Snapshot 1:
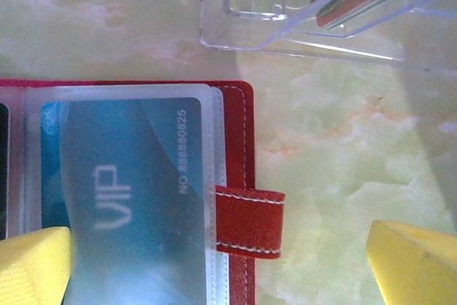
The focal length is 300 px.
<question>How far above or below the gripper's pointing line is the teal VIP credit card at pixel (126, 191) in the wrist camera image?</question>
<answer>up 1.2 centimetres</answer>
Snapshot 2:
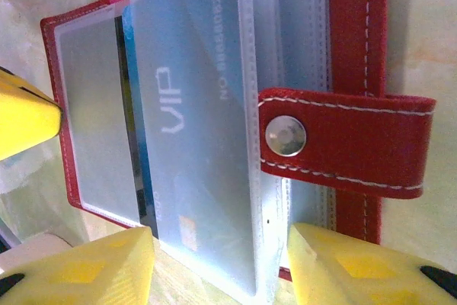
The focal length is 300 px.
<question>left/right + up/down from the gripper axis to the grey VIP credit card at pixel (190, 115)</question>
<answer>left 0.9 centimetres; up 3.7 centimetres</answer>
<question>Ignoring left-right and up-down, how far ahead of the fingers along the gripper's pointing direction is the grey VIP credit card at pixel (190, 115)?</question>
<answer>1.1 centimetres</answer>
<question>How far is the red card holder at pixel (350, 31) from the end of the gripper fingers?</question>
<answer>7.0 centimetres</answer>
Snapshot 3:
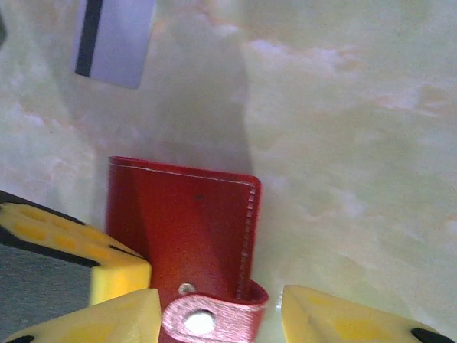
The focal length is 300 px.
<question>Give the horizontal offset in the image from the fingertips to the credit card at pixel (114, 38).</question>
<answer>left 5.4 centimetres</answer>
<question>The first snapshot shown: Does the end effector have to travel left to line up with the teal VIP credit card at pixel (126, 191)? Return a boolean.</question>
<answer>true</answer>
